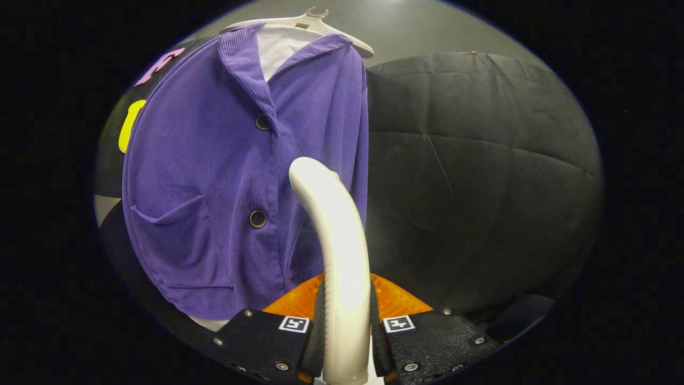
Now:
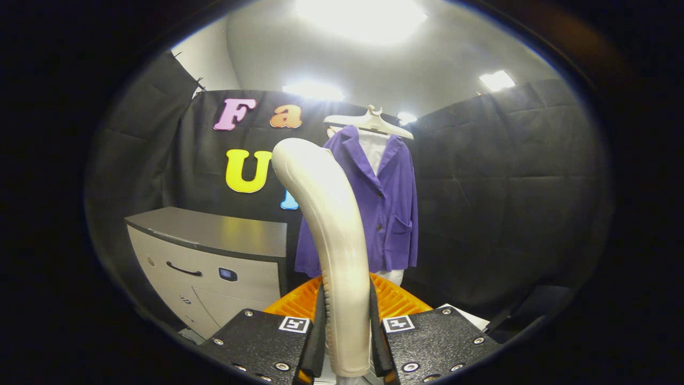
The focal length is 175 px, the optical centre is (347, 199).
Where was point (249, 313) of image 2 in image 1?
on the gripper
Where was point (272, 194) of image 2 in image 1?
hidden
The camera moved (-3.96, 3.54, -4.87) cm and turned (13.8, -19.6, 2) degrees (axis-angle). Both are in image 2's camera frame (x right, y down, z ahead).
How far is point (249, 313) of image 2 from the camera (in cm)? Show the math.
Same point in image 1: it moves with the camera, so can't triangulate
Depth by eye ≈ 6.0 cm
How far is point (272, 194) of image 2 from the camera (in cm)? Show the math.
Same point in image 1: hidden, so can't triangulate
Depth by eye ≈ 75.3 cm
